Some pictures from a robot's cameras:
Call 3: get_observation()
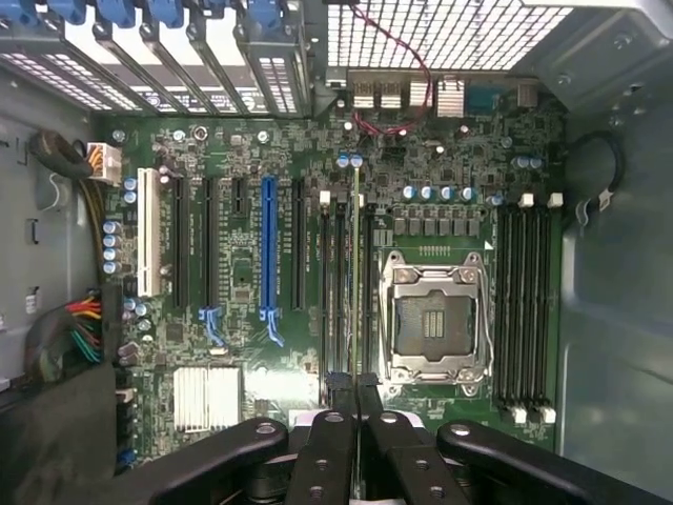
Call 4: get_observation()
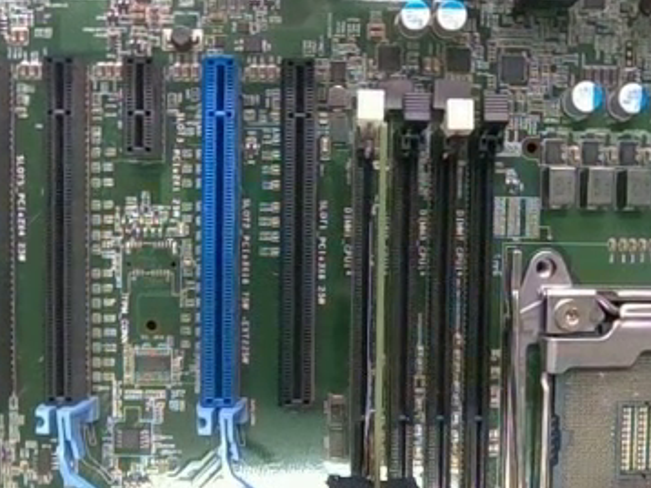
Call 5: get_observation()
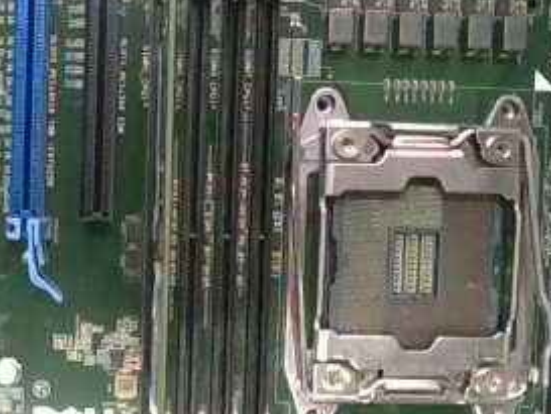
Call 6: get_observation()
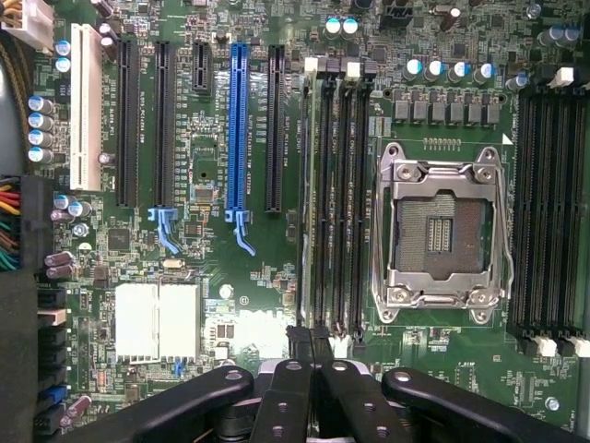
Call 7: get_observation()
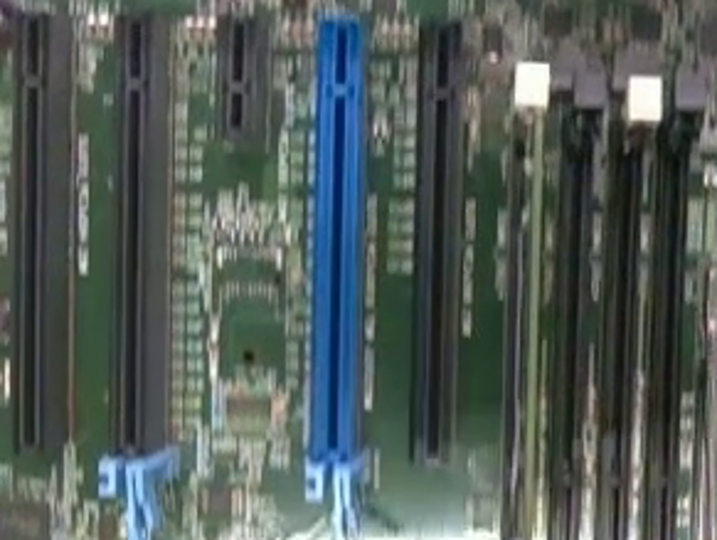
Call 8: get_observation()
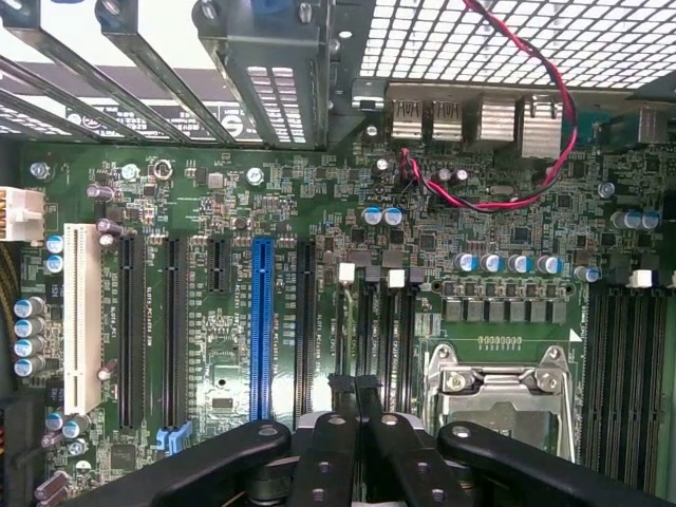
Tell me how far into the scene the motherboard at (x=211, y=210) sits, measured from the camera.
0.198 meters
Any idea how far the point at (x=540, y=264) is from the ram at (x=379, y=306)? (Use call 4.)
0.046 meters
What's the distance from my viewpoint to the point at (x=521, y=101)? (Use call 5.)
0.258 meters
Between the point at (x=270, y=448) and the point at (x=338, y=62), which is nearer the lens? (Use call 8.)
the point at (x=270, y=448)
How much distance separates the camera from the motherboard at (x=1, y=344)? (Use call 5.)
0.228 meters
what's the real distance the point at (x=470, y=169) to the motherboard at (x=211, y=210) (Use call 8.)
0.126 meters
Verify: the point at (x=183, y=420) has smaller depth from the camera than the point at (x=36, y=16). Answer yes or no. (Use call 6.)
yes
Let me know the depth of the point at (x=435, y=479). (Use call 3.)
0.078 meters
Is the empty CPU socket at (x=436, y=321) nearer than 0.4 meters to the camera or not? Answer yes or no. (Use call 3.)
yes
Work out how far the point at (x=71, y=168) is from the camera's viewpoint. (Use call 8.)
0.195 meters
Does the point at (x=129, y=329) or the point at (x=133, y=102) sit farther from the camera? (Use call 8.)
the point at (x=129, y=329)
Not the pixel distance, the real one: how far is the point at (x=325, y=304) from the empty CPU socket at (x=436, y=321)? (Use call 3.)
0.080 meters
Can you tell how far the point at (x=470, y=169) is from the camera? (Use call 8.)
0.201 meters
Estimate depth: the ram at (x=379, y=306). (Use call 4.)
0.191 meters
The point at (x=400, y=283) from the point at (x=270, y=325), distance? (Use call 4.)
0.037 meters
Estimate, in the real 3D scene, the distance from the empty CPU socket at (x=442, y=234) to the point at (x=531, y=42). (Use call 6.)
0.122 meters
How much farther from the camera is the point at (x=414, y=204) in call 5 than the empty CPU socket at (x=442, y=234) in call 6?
0.041 meters
